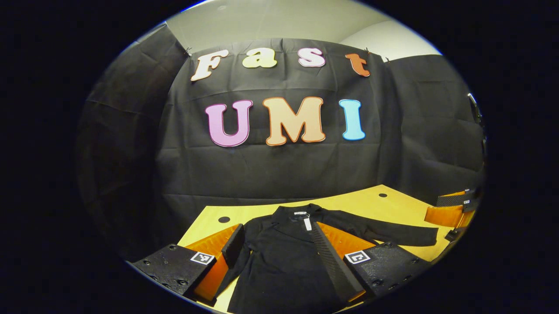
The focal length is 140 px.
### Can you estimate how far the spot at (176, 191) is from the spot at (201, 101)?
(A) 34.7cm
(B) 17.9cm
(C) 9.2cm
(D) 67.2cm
D

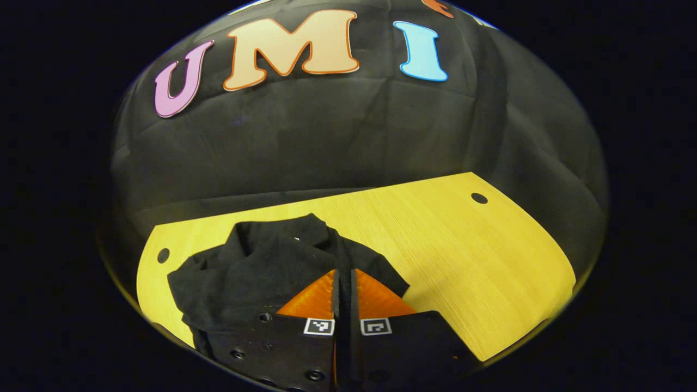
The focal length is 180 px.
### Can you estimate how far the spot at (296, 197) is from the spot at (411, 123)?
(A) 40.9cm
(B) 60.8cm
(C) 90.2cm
A

